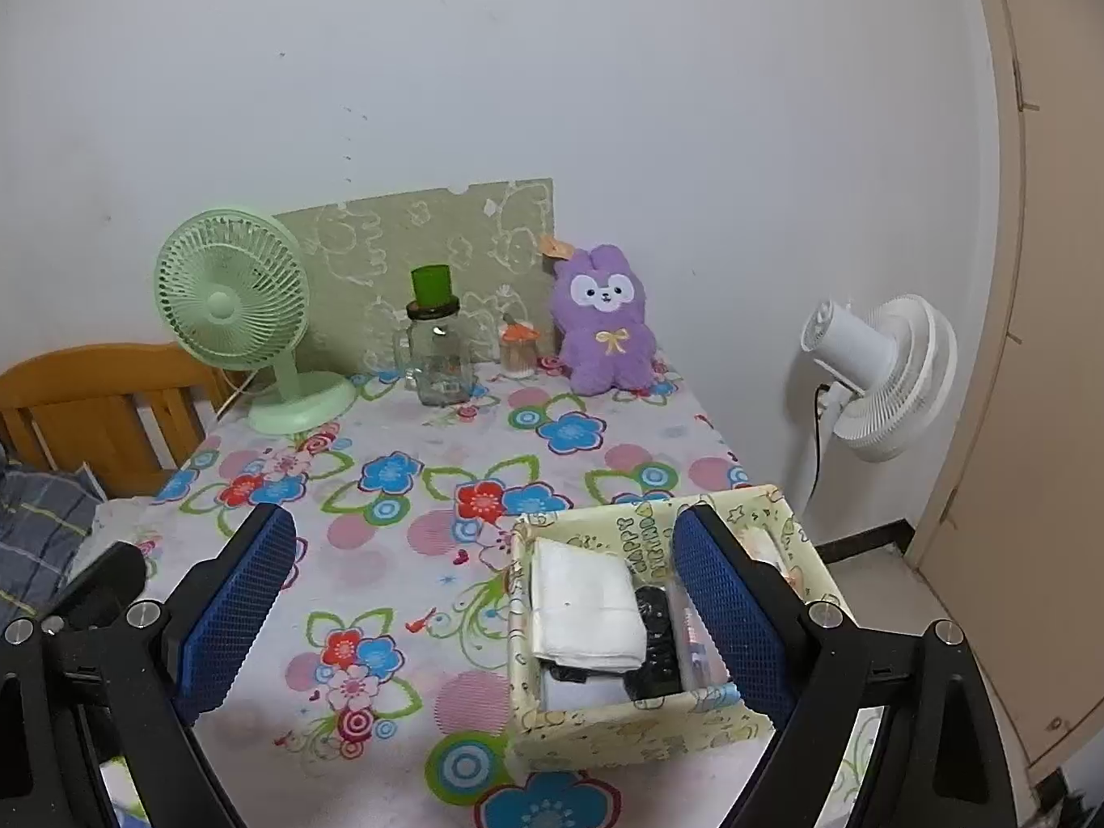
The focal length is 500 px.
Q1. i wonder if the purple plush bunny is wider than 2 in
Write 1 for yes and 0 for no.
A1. 1

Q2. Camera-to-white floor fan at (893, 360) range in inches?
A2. 23.1

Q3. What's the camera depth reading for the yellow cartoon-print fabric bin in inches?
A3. 7.6

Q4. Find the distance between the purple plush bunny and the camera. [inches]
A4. 26.3

